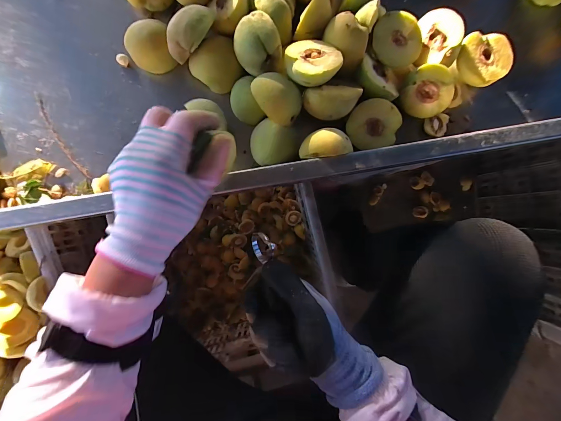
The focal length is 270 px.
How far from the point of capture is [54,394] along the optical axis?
190mm

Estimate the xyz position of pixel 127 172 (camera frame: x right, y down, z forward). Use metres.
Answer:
(-0.123, -0.030, 0.216)

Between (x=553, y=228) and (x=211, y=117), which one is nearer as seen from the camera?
(x=211, y=117)

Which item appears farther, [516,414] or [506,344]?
[516,414]

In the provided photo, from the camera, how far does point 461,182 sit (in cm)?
75.6

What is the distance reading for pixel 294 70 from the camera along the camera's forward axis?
0.293 m

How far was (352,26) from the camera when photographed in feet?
0.971

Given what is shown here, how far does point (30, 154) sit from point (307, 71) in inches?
14.40

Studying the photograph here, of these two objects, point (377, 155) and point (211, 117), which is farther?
point (377, 155)

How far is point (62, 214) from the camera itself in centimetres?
29.8

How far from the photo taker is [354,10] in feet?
1.046

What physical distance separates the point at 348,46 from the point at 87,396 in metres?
0.402

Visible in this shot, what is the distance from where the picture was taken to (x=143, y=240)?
0.217 m

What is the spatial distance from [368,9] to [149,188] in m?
0.307

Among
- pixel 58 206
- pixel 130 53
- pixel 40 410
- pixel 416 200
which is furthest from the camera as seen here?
pixel 416 200

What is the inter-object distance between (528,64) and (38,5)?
66.8 cm

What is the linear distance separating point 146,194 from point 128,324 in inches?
4.07

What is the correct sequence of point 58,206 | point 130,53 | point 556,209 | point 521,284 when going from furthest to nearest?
1. point 556,209
2. point 130,53
3. point 58,206
4. point 521,284

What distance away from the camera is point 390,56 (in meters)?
0.324

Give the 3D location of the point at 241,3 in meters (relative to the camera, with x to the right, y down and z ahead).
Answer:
(-0.046, -0.240, 0.311)

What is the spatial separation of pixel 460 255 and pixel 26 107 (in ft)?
1.829

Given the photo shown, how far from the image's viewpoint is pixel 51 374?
194 millimetres

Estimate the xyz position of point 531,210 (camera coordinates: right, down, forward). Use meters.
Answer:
(0.563, 0.000, 0.603)
